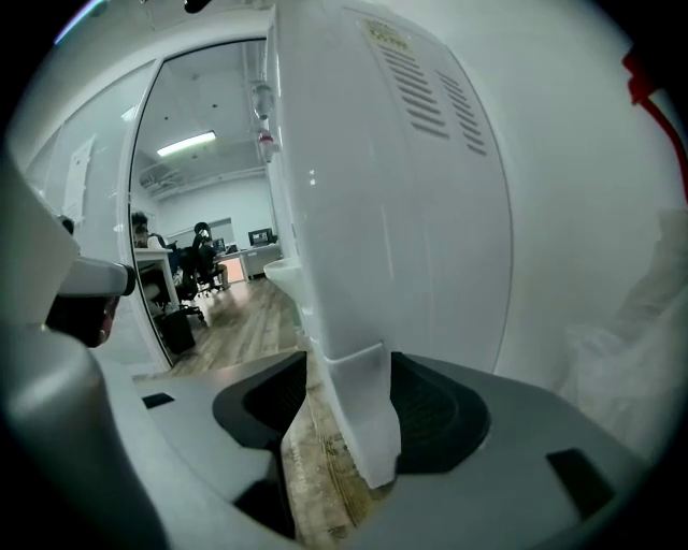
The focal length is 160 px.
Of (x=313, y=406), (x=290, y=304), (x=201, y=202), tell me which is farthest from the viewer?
(x=201, y=202)

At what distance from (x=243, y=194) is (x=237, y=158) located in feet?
3.080

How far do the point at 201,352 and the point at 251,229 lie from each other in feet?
12.392

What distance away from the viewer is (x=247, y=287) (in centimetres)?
295.4

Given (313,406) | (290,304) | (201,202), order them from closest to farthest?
(313,406), (290,304), (201,202)

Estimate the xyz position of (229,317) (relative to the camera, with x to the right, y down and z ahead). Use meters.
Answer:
(-1.148, 0.415, 1.397)

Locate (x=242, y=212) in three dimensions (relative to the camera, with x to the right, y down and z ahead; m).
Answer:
(-2.649, -1.649, 3.648)

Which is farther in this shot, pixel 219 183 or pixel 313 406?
pixel 219 183

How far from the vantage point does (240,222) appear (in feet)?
12.059

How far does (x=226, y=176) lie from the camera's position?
10.736 ft

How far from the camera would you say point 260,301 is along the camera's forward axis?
1.807 m

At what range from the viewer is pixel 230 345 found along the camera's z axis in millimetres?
863

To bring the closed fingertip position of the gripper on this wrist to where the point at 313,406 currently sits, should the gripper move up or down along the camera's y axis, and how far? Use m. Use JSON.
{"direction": "down", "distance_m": 0.383}

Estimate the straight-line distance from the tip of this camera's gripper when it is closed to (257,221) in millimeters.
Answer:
4591

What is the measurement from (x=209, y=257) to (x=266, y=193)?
214.0 cm

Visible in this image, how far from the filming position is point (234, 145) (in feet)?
8.749

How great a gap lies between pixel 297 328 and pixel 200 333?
3.098 ft

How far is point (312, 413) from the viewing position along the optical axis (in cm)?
42.8

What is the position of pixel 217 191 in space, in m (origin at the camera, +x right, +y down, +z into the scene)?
(-3.306, -2.189, 3.315)

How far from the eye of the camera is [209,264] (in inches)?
110.62

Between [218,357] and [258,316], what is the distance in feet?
1.900

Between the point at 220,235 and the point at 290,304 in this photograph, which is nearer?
the point at 290,304

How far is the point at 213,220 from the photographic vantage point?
341.4cm

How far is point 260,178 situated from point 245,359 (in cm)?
452.4

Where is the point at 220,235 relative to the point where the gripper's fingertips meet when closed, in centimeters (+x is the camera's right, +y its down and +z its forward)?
(-324.6, -110.5, 350.0)
